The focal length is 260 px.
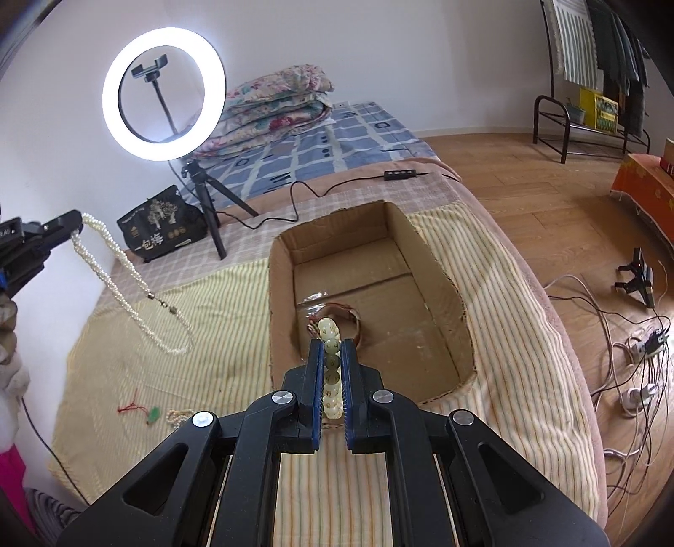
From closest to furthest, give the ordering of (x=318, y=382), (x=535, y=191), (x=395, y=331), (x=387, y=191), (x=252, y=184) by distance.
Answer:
(x=318, y=382), (x=395, y=331), (x=387, y=191), (x=252, y=184), (x=535, y=191)

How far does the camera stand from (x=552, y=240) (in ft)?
2.202

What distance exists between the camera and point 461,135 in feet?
4.570

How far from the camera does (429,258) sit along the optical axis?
25.8cm

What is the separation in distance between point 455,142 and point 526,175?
0.546 m

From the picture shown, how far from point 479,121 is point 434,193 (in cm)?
154.5

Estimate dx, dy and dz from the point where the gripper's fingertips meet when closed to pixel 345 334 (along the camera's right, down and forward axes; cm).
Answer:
(1.5, 2.5, 15.7)

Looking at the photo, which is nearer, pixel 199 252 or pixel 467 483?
pixel 467 483

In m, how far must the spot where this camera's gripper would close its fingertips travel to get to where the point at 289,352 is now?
0.143

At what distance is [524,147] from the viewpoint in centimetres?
114.8

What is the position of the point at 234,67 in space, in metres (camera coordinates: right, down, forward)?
(-0.583, -1.273, 1.076)

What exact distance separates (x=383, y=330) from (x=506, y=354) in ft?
0.463

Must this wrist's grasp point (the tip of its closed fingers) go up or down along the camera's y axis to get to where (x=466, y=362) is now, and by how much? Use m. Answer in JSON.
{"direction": "down", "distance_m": 0.035}

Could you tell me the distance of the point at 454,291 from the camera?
0.218 metres

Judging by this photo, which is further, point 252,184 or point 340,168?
point 252,184

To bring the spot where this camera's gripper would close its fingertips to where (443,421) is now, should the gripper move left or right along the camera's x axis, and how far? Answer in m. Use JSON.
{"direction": "right", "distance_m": 0.034}

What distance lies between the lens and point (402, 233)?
0.321 meters

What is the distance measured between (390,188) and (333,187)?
0.413 feet

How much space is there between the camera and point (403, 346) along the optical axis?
0.830ft

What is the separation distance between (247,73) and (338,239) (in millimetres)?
1487

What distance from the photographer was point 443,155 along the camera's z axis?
1.229 metres

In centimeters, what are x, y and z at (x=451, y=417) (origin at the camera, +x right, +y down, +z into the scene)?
(3.6, 4.2, 6.4)

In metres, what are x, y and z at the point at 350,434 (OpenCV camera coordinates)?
(0.006, 0.046, 0.067)

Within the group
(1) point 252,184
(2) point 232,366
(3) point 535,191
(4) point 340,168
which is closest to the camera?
(2) point 232,366

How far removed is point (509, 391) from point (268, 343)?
0.279 meters

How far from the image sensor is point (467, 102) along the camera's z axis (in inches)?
49.09
